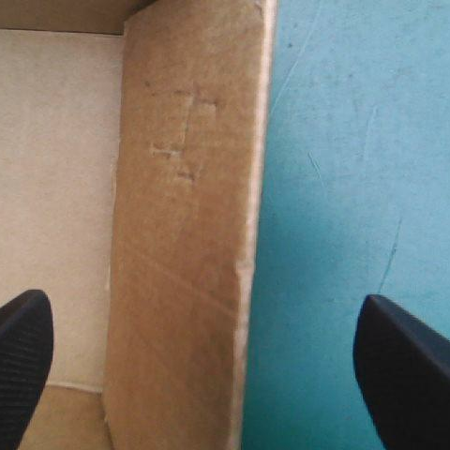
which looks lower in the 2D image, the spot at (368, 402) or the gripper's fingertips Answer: the spot at (368, 402)
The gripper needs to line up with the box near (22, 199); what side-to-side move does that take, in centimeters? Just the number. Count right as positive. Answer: -9.0
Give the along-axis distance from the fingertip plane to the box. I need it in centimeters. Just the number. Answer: 11.5
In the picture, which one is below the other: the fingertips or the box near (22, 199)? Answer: the fingertips
